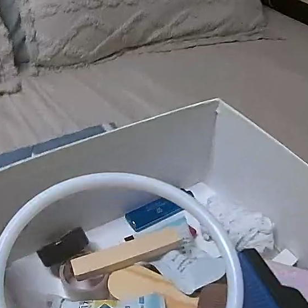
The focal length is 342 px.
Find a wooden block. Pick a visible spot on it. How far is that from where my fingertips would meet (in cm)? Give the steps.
Where the fingertips would meet: at (114, 252), depth: about 13.1 cm
Wooden block: at (127, 254), depth: about 28.0 cm
Ahead = object depth - fingertip depth = 28.0 - 13.1 = 14.9 cm
Right of the fingertips: about 1.1 cm
Down from the fingertips: about 4.2 cm
Straight-line distance = sqrt(ahead^2 + right^2 + down^2) = sqrt(14.9^2 + 1.1^2 + 4.2^2) = 15.5 cm
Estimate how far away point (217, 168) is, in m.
0.37
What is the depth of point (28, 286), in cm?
29.9
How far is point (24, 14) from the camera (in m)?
0.59
